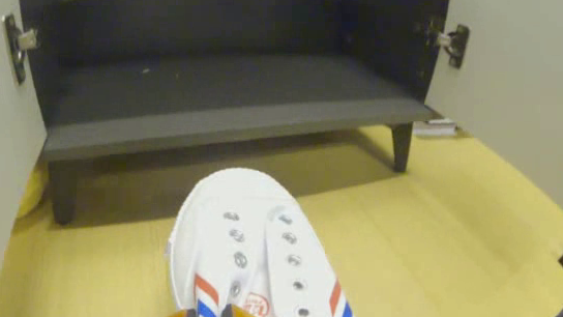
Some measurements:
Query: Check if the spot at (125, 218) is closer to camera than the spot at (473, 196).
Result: yes
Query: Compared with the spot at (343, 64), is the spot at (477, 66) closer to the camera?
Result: yes
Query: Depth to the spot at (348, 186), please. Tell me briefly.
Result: The spot at (348, 186) lies at roughly 0.392 m from the camera.
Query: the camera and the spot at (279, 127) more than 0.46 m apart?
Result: no
